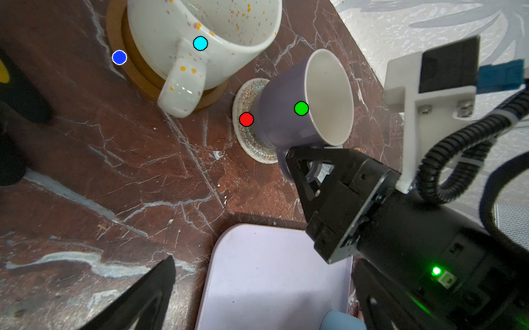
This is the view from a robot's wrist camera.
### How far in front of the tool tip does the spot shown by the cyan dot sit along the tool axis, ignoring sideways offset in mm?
Approx. 62 millimeters.

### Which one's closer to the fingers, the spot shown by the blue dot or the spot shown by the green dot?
The spot shown by the green dot.

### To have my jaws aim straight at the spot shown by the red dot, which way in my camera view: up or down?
Up.

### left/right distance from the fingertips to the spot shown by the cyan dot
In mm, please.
Left: 35 millimeters.

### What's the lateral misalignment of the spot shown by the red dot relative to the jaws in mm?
Left: 18 millimeters.

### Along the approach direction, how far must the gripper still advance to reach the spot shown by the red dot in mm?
Approx. 167 millimeters.

